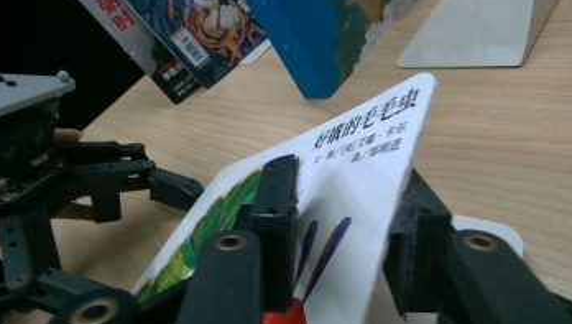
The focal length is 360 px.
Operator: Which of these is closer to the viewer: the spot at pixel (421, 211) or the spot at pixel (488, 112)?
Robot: The spot at pixel (421, 211).
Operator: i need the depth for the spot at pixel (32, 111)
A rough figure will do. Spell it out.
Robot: Two hundred fourteen millimetres.
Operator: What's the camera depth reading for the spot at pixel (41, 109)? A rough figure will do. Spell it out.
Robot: Two hundred nineteen millimetres.
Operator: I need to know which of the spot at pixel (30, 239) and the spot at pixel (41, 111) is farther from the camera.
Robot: The spot at pixel (41, 111).
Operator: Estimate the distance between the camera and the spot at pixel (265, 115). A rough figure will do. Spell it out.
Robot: Three hundred millimetres.
